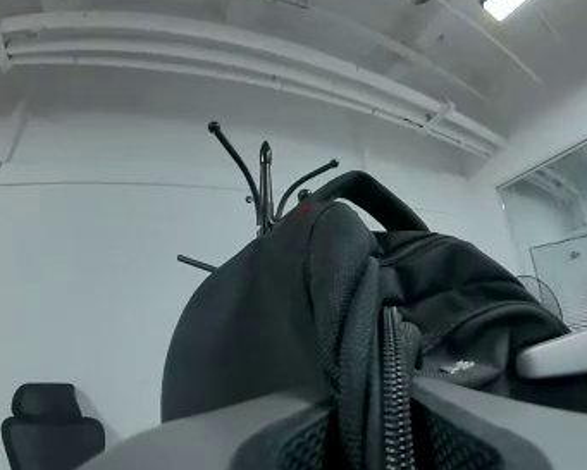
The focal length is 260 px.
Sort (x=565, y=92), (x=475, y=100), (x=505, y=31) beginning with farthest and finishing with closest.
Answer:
(x=475, y=100)
(x=505, y=31)
(x=565, y=92)

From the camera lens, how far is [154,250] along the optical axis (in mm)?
1346

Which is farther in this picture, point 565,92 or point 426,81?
point 426,81

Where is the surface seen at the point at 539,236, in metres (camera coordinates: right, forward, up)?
(2.252, 1.713, 0.018)

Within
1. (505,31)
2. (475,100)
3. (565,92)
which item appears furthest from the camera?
(475,100)

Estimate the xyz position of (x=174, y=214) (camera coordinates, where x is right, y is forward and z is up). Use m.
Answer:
(-0.646, 1.437, 0.113)

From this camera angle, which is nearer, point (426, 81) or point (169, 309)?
point (169, 309)

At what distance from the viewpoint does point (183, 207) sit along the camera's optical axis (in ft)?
4.793

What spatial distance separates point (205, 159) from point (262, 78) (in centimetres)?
57.6

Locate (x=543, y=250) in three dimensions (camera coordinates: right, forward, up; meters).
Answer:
(2.439, 1.803, -0.124)

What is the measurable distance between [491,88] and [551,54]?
70.3 centimetres

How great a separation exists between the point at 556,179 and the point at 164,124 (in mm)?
3064

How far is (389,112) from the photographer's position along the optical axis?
1.668 meters

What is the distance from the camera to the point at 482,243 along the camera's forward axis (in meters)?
2.018

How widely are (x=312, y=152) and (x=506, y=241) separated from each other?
6.333ft

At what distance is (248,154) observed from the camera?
1.688 m

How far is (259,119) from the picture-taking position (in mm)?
1799

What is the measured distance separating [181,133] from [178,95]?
0.328m

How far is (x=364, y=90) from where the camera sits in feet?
5.109

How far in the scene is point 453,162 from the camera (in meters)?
2.283

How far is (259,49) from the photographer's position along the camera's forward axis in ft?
4.147

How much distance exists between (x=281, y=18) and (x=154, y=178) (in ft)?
5.157
